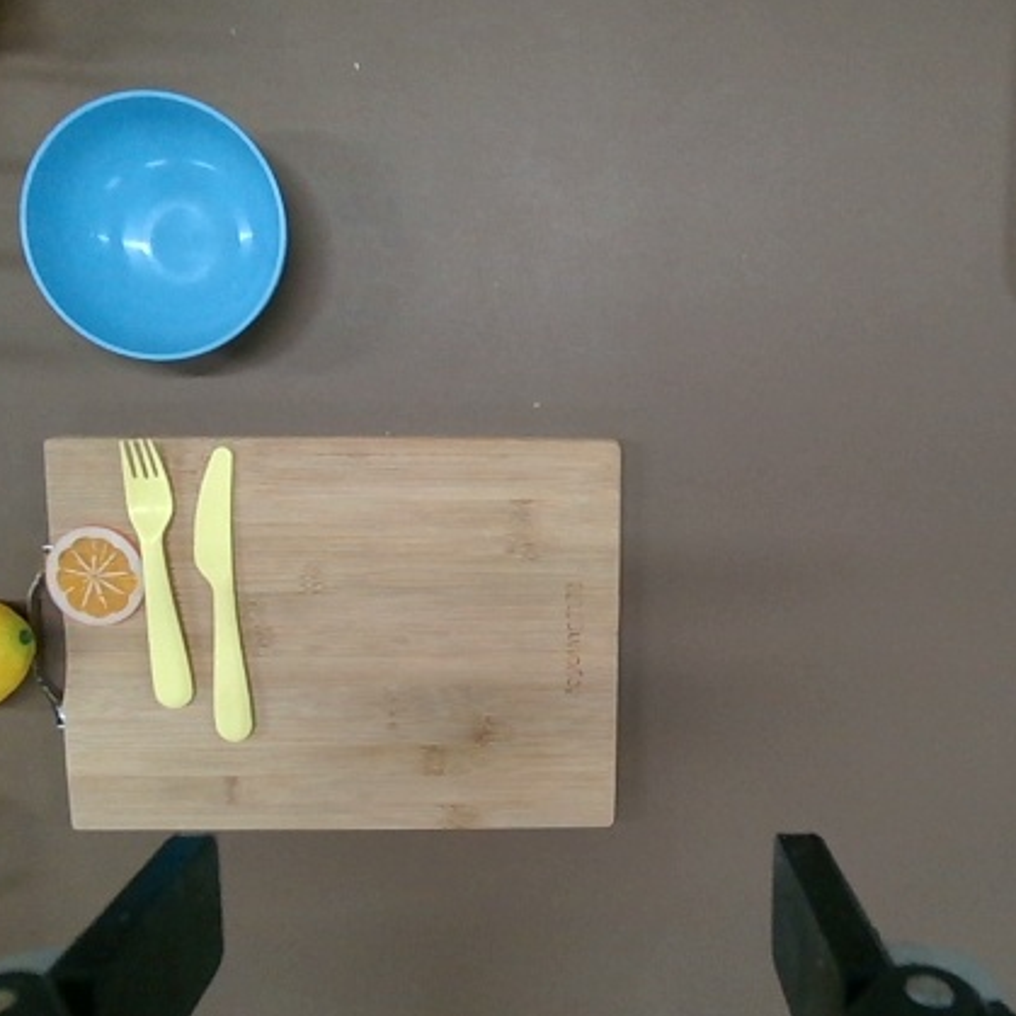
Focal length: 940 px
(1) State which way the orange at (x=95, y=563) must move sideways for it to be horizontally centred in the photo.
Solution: Right.
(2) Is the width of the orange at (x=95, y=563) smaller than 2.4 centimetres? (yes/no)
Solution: No.
